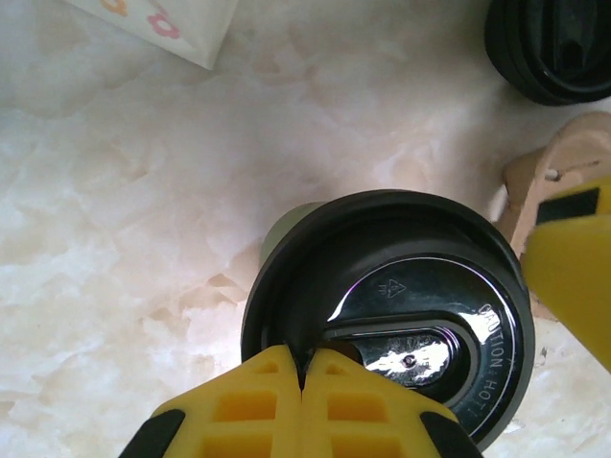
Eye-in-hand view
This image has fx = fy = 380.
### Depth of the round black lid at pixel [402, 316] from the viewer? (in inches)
3.8 in

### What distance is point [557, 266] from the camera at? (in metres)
0.085 m

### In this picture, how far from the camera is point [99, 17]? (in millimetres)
176 mm

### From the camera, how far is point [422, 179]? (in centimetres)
22.0 cm

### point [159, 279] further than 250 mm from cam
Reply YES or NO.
NO

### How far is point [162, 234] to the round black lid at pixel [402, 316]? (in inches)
5.7 in

